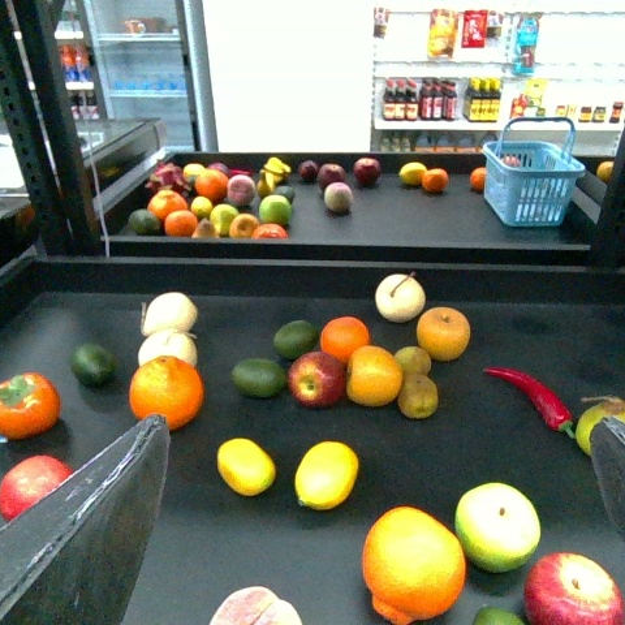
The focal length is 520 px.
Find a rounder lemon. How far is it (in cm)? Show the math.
Position in the image: (245, 464)
Edges: (222, 444), (267, 489)
Apparent size = √((267 − 222)² + (489 − 444)²) = 64 px
True size ≈ 7.7 cm
Depth = focal length × true size ÷ apparent size = 520 × 7.7 ÷ 64 = 62.6 cm
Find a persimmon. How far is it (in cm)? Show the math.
Position in the image: (22, 405)
Edges: (11, 377), (31, 436)
Apparent size = √((31 − 11)² + (436 − 377)²) = 62 px
True size ≈ 8.2 cm
Depth = focal length × true size ÷ apparent size = 520 × 8.2 ÷ 62 = 68.8 cm
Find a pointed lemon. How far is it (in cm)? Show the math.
Position in the image: (327, 475)
Edges: (314, 510), (337, 442)
Apparent size = √((337 − 314)² + (510 − 442)²) = 72 px
True size ≈ 8.1 cm
Depth = focal length × true size ÷ apparent size = 520 × 8.1 ÷ 72 = 58.5 cm
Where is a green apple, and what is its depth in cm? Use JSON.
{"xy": [499, 525], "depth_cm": 50.5}
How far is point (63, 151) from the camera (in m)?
0.946
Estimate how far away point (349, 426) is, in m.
0.706
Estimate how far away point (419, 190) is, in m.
1.607
